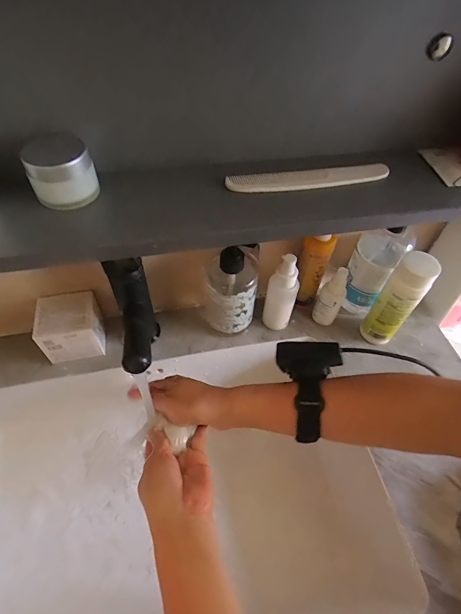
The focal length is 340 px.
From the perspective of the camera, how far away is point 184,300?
1.762ft

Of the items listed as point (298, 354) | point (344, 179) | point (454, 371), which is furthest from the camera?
point (454, 371)

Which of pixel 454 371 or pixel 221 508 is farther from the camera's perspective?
pixel 454 371

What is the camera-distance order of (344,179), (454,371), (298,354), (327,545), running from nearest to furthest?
(344,179), (298,354), (327,545), (454,371)

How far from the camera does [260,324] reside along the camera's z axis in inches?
20.86

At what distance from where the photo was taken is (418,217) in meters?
0.32

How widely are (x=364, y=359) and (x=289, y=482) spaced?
20.9cm

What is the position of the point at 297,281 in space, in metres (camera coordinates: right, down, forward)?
(0.090, -0.034, 0.461)

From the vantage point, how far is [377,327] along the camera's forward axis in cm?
49.1

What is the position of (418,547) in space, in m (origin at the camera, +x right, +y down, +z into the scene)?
(0.203, 0.260, 0.369)

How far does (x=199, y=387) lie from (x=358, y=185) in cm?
27.2

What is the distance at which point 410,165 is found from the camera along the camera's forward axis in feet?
1.16

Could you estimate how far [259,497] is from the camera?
0.45 metres

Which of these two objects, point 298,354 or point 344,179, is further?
point 298,354

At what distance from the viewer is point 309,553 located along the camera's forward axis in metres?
0.42

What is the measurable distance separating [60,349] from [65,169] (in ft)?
0.86

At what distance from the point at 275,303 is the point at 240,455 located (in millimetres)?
219

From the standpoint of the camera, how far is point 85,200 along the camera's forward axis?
29.7 centimetres

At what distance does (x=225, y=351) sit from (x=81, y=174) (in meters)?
0.30

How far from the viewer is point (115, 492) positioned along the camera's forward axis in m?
0.49

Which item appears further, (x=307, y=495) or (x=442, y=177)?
(x=307, y=495)

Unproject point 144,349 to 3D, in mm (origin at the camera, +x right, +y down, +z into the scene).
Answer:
(-89, 44, 355)

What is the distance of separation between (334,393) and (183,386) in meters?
0.17
